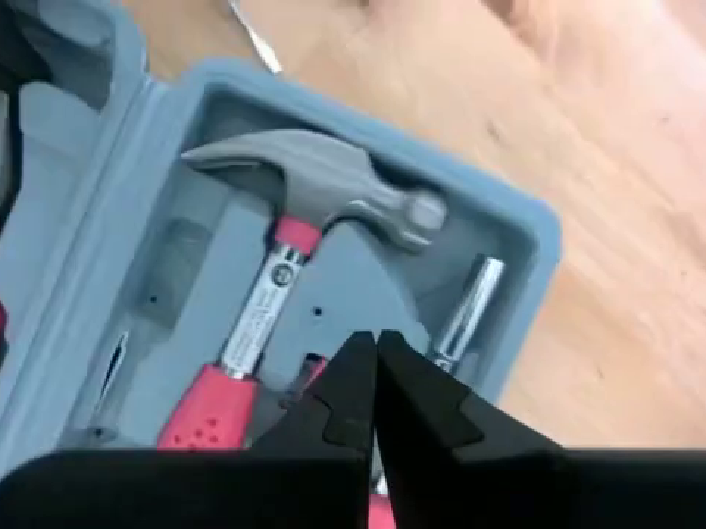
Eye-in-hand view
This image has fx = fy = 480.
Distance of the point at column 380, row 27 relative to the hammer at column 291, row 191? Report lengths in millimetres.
68 mm
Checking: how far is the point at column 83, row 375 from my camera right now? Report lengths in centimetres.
12.3 cm
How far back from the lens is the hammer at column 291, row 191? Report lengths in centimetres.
12.8 cm
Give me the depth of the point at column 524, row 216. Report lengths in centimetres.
13.3 cm
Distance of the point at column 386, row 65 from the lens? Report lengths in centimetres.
15.5 cm
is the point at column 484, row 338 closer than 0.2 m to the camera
yes
